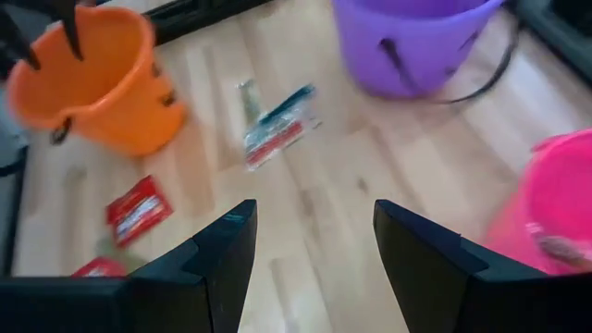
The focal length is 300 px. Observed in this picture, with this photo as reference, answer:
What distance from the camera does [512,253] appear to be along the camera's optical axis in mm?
217

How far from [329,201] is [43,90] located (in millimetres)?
357

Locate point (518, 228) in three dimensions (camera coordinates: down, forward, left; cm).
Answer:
(4.2, 20.0, -15.1)

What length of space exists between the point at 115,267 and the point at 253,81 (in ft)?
0.98

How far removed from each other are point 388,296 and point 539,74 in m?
0.32

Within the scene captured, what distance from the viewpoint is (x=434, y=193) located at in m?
0.32

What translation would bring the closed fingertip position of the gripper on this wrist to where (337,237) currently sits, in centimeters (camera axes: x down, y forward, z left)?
(5.9, 21.3, -3.5)

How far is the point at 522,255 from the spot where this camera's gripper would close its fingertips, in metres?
0.17

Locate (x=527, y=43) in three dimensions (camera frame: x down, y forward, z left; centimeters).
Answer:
(-15.6, 38.0, -29.8)

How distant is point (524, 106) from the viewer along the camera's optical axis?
1.130 ft

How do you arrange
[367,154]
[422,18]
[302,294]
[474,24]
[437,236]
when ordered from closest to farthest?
[437,236] < [474,24] < [302,294] < [367,154] < [422,18]

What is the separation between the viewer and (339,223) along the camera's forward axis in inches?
12.93

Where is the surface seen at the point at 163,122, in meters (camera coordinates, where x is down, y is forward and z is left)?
(-0.054, 0.380, 0.166)

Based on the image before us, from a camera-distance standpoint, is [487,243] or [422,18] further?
[422,18]

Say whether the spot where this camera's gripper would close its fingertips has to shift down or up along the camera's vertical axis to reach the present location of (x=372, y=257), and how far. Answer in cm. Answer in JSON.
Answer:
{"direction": "down", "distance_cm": 7.6}

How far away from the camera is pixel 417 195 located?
1.067 ft

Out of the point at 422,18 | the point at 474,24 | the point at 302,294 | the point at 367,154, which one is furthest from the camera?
the point at 422,18

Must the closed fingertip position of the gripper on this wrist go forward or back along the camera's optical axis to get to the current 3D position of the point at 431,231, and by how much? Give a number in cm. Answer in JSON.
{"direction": "back", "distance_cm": 3.0}

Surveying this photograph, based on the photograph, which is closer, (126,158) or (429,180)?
(429,180)

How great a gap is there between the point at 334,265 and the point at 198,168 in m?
0.21

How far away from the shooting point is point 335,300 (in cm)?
29.7

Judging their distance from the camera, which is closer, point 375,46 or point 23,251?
point 375,46

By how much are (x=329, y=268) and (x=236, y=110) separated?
9.59 inches

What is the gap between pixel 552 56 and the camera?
36.5cm

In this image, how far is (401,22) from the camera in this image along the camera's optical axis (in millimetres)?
255

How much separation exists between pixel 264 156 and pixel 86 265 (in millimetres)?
251

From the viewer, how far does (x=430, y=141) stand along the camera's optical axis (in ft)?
1.14
